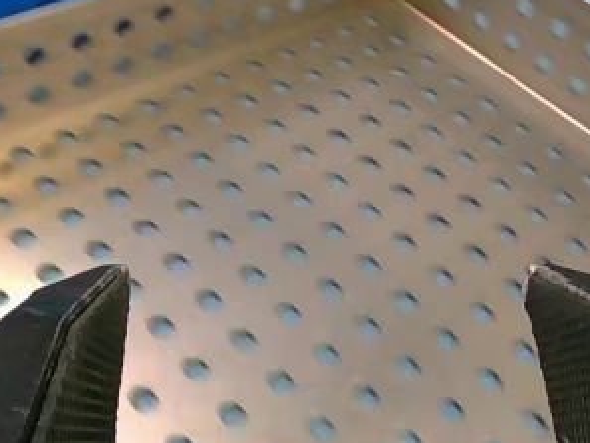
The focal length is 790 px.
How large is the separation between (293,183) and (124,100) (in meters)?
0.062

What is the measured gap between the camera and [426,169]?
260 millimetres

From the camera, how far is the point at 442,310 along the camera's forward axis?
22.1 cm

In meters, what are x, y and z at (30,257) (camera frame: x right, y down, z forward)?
(-0.071, 0.010, 0.207)

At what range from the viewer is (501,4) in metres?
0.292

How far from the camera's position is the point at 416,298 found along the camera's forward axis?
0.728 ft

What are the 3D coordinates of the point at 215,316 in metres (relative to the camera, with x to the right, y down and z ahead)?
(-0.021, 0.025, 0.206)

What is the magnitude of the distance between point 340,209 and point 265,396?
6.9 centimetres

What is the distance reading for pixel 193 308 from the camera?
20.6cm

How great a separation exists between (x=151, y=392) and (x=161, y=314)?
2.3 cm

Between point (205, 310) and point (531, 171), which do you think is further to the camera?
point (531, 171)

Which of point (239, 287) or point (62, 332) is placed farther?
point (239, 287)

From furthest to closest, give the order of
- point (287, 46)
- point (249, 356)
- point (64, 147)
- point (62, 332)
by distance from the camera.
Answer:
1. point (287, 46)
2. point (64, 147)
3. point (249, 356)
4. point (62, 332)

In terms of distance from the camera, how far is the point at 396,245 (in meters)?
0.235

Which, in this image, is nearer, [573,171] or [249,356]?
[249,356]

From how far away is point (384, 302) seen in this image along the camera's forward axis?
0.219 metres

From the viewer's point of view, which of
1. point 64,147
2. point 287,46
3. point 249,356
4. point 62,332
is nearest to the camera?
point 62,332

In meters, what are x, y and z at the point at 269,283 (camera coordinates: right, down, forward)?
(-0.007, 0.017, 0.216)

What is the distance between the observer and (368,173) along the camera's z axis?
0.252 m

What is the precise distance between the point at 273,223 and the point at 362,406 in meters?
0.061

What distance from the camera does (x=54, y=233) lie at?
0.700 ft

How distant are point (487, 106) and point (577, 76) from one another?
0.031 metres
